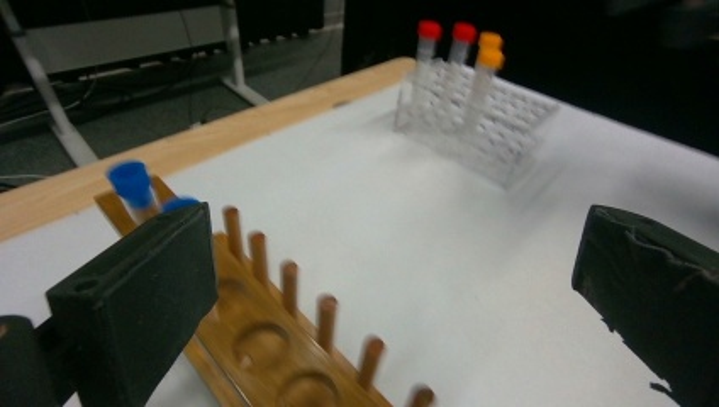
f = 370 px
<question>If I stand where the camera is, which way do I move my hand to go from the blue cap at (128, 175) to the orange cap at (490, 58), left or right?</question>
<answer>right</answer>
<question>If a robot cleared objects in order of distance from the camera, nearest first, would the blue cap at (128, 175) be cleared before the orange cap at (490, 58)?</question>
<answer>yes</answer>
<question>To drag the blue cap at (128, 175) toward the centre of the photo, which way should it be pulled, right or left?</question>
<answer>right</answer>
